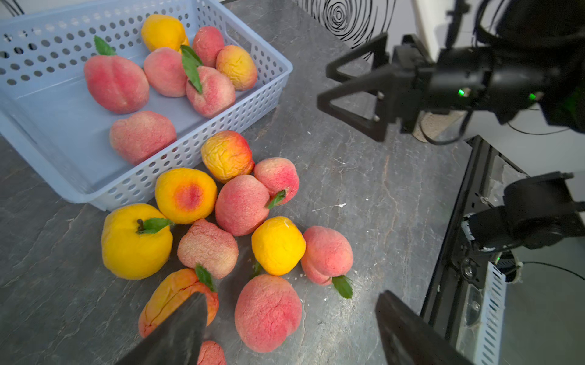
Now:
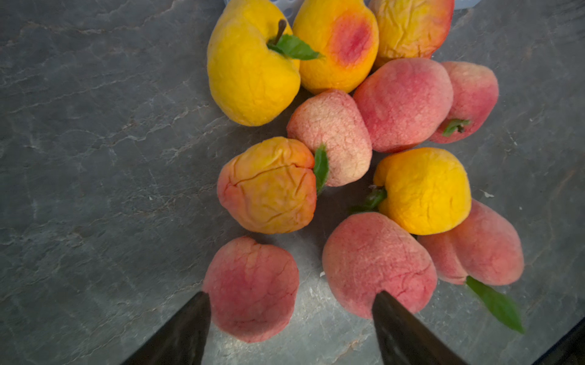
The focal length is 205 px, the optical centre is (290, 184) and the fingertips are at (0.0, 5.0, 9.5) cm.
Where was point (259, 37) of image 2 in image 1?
[130, 233]
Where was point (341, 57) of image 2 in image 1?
[188, 207]
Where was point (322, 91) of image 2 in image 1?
[193, 223]
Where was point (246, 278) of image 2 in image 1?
out of view
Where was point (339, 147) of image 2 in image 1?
[207, 259]
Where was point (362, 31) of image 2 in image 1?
[193, 189]
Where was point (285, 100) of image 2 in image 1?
[165, 251]
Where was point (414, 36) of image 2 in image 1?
[229, 167]
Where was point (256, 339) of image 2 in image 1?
out of view
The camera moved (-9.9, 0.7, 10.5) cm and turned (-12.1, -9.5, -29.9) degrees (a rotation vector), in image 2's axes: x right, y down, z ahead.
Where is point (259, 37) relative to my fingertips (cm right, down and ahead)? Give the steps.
Match in image 1: (130, 233)
Lens distortion: small, but non-square pixels can throw off triangulation
Estimated depth ≈ 12.2 cm
Right of the camera ≈ -1.8 cm
Down from the camera ≈ -8.2 cm
From the fingertips = (right, down, depth) - fingertips = (-1.8, -8.2, 12.2) - (0.0, 5.0, 9.5) = (-1.8, -13.2, 2.7) cm
Between the fingers? no
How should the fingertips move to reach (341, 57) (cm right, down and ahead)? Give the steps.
Match in image 1: (188, 207)
Lens distortion: small
Corrected for the turn = (188, 207) rotated by (12.1, 9.5, 29.9) degrees = (237, 122)
Shift in x = 237 - 341 = -104 px
Pixels from centre = 237 - 290 = -53 px
Depth = (focal length · move right - pixels from centre · move ahead) / shift = (205 · (-9.9) - (-53) · 10.5) / (-104) = (-2029.5 - (-556.5)) / (-104) = -1473 / (-104) = 14.2 cm
Right of the camera ≈ 3.5 cm
Down from the camera ≈ -8.3 cm
From the fingertips = (right, down, depth) - fingertips = (3.5, -8.3, 14.2) - (0.0, 5.0, 9.5) = (3.5, -13.3, 4.7) cm
Between the fingers? no
